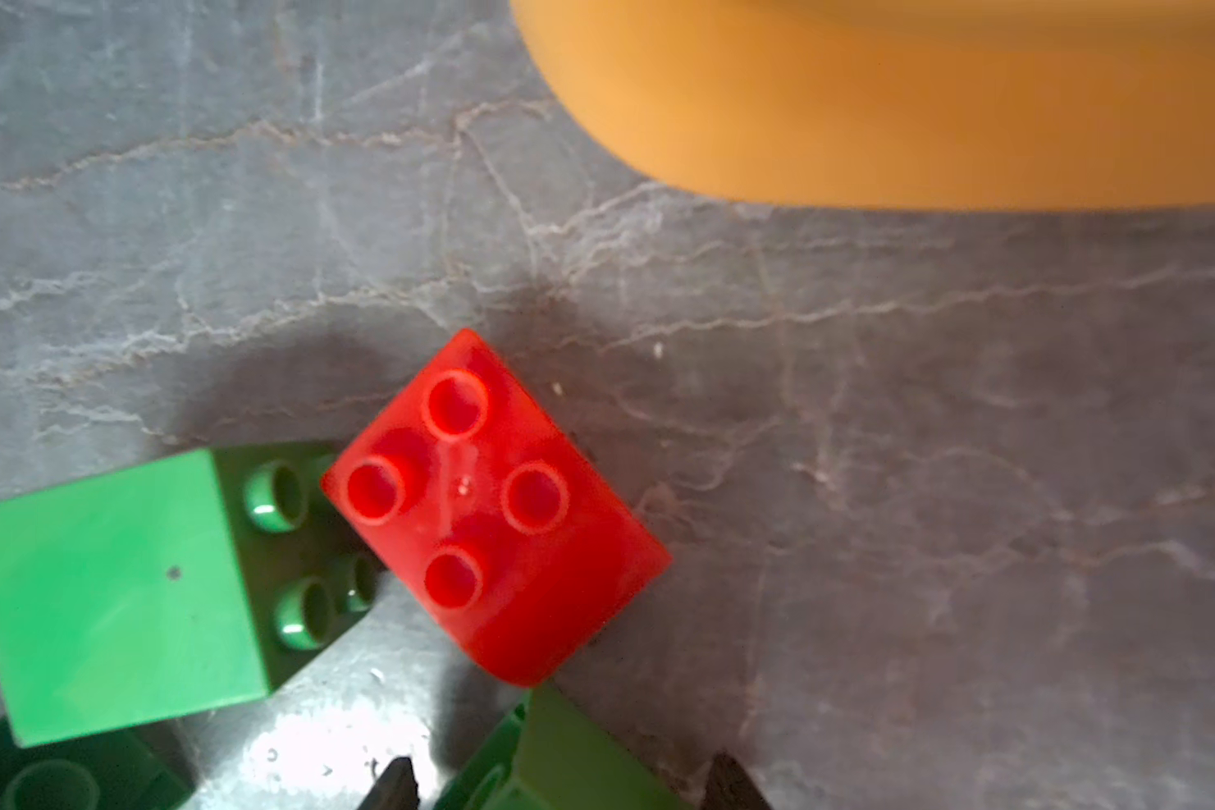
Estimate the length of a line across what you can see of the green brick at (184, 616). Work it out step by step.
True size ≈ 3.2 cm
Edge pixels: (145, 465), (208, 709)
Apparent size = √((208 − 145)² + (709 − 465)²) = 252 px
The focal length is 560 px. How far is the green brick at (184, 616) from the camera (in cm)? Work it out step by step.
Depth = focal length × true size ÷ apparent size = 560 × 3.2 ÷ 252 = 7.1 cm
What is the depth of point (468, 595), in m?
0.079
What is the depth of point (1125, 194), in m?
0.081
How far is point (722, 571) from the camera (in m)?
0.098
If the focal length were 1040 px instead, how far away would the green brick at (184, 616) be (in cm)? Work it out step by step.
Depth = focal length × true size ÷ apparent size = 1040 × 3.2 ÷ 252 = 13.2 cm
